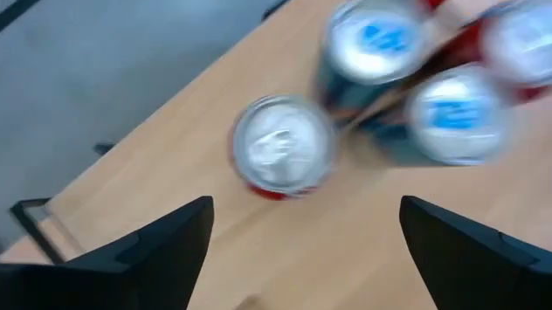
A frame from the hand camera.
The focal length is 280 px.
Q1. Okay, the point at (x=165, y=60) versus the point at (x=403, y=250): which one's closer to the camera?
A1. The point at (x=403, y=250) is the nearer one.

Q2. Nearer to camera: the point at (x=44, y=16), or the point at (x=296, y=60)?
A2. The point at (x=296, y=60) is nearer.

Q3. So how far away from us is the point at (x=54, y=208) in this picture (centimeters)?
A3. That's 27.0 centimeters.

